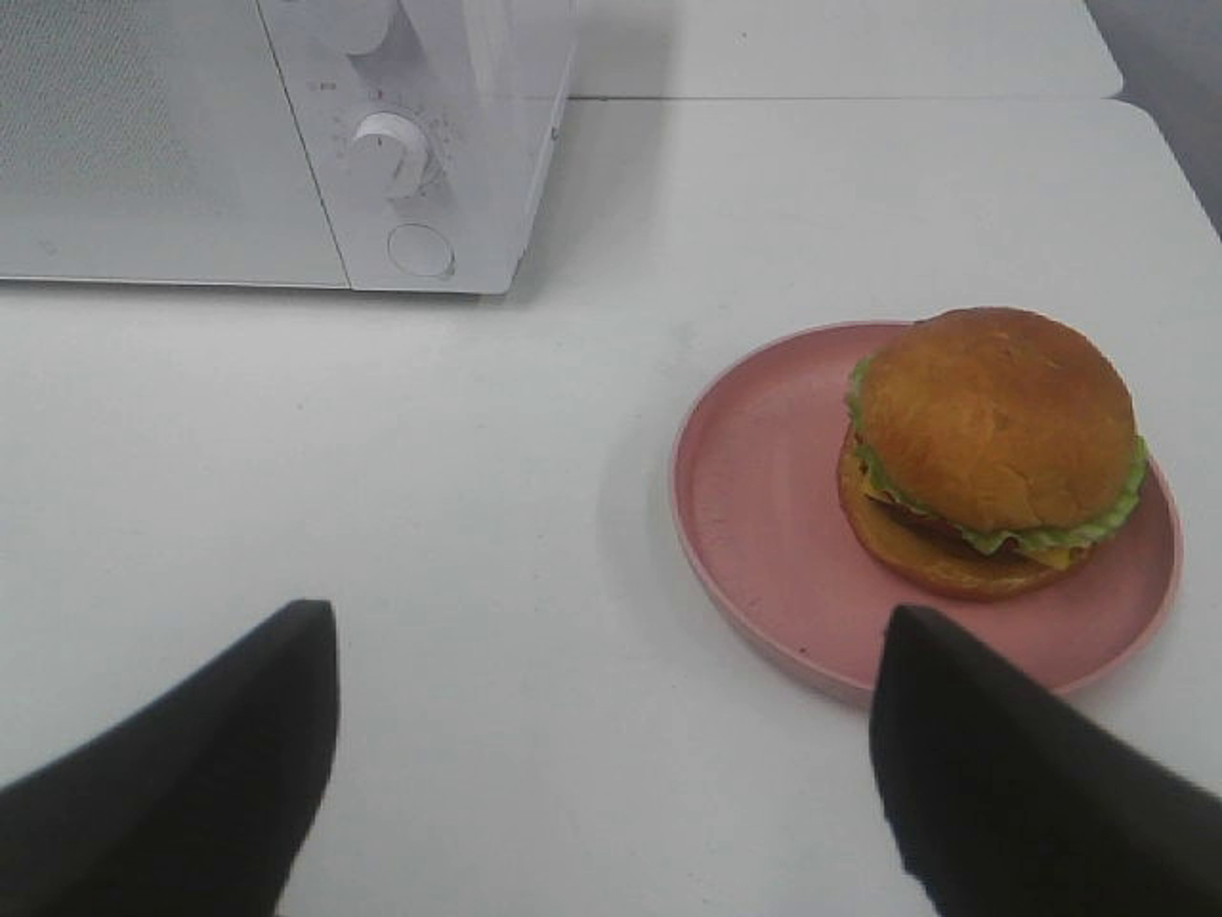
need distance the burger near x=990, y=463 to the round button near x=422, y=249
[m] About 0.309 meters apart.
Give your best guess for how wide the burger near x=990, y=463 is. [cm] I'd estimate 11.5 centimeters.
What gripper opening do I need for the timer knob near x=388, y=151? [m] That'd be about 0.037 meters.
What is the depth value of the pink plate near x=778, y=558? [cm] It's roughly 41.3 centimeters from the lens.
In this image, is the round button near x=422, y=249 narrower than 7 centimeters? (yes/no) Yes
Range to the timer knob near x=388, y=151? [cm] About 44.7 centimeters from the camera.
